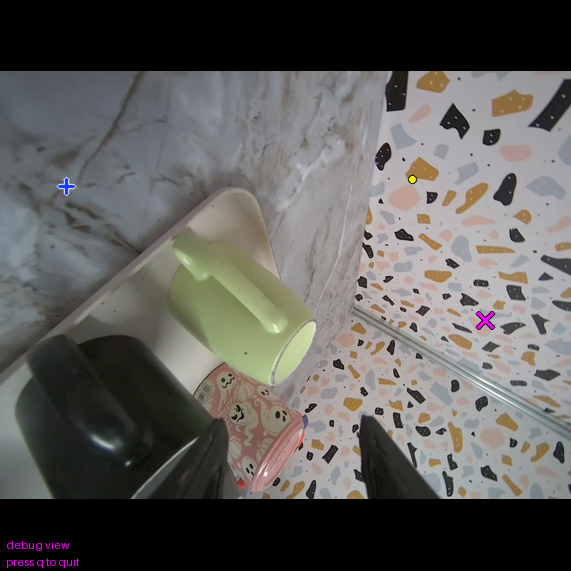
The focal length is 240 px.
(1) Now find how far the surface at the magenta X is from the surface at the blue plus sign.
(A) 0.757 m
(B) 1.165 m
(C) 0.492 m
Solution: A
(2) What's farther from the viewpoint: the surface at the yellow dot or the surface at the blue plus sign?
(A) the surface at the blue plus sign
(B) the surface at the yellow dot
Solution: B
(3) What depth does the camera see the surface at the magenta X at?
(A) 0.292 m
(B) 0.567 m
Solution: B
